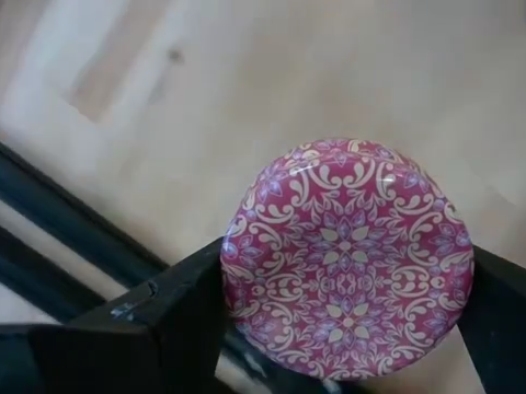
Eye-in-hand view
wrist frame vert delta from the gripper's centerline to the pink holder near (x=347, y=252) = 1.5 cm up
